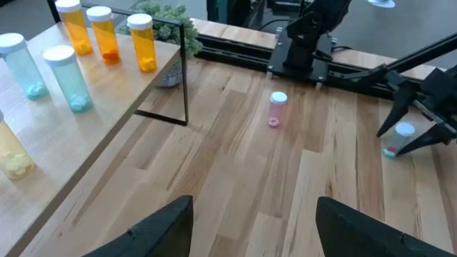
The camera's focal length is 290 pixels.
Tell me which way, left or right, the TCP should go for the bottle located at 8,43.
left

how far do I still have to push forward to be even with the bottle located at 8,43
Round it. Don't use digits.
nineteen centimetres

